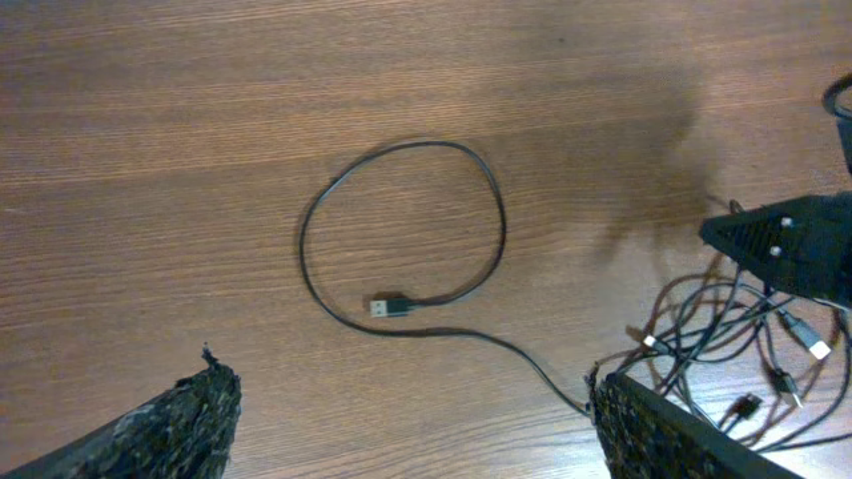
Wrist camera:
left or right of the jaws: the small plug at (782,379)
Right
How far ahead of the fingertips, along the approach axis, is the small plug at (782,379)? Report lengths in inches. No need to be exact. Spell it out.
Nine inches
